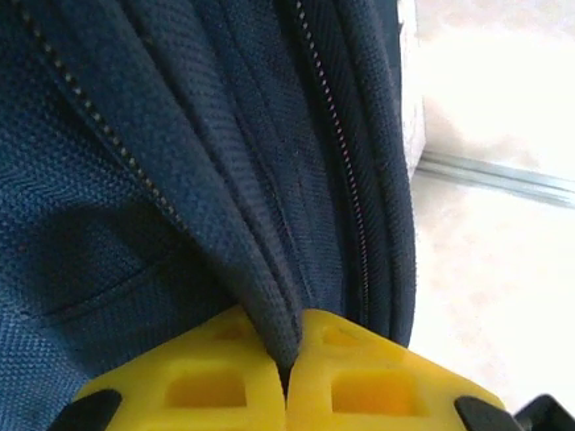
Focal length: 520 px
Q1. Is point <569, 116> nearer than 70 inches to the camera or not? Return a boolean.
A1. True

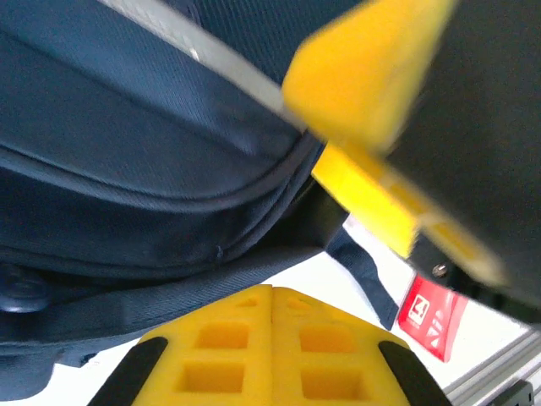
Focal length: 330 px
Q2. Is point <374, 331> nearer than 4 inches to the camera or not? Return a boolean.
A2. True

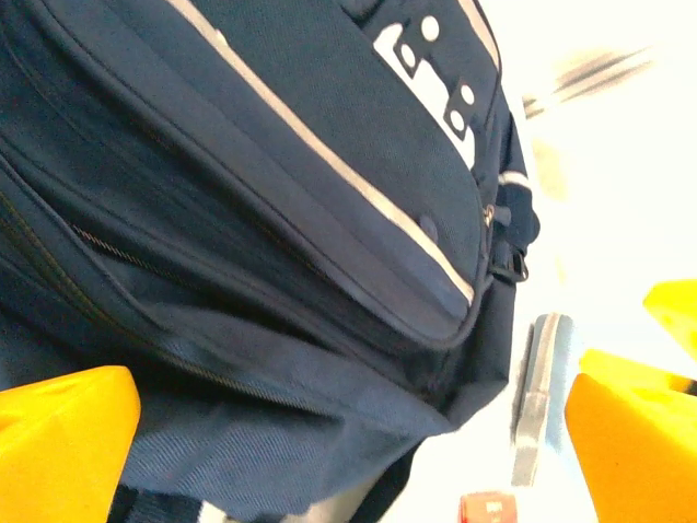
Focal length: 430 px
Q3. Is point <600, 423> nearer than 6.3 inches to the camera or not? Return a boolean.
A3. True

